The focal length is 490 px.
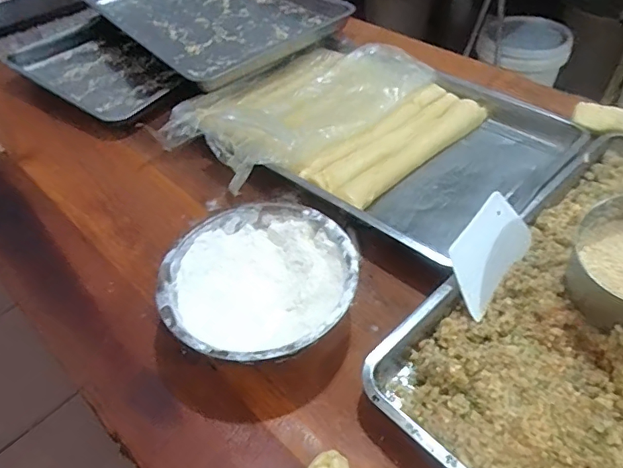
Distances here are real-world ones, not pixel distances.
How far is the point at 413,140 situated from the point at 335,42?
1.102 feet

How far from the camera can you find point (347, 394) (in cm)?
53.9

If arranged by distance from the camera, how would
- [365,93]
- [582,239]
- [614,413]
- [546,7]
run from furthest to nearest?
[546,7], [365,93], [582,239], [614,413]

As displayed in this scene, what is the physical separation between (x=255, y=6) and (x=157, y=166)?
1.683 feet

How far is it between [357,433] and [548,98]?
744mm

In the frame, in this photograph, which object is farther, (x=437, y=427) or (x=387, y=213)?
(x=387, y=213)

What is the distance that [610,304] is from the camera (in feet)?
1.679

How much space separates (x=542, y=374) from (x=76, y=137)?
875mm

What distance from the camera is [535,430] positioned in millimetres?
464

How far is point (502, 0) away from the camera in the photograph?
1524 mm

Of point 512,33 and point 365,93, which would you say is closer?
point 365,93

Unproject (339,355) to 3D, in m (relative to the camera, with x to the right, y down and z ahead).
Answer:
(0.032, 0.142, 0.567)

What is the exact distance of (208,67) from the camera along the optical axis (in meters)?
0.937

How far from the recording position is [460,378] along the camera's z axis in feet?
1.630

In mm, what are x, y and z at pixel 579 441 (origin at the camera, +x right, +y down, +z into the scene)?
(254, 196, 459)

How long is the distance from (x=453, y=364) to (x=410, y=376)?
5.5cm

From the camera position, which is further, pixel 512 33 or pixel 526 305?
pixel 512 33

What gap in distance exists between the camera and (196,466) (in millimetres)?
479

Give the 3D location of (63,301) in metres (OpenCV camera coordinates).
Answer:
(-0.725, 0.199, 1.422)

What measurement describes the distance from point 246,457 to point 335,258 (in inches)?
9.43

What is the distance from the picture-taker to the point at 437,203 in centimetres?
72.5

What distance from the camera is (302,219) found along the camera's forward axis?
2.044 feet

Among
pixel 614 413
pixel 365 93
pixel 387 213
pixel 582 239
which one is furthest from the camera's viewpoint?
pixel 365 93
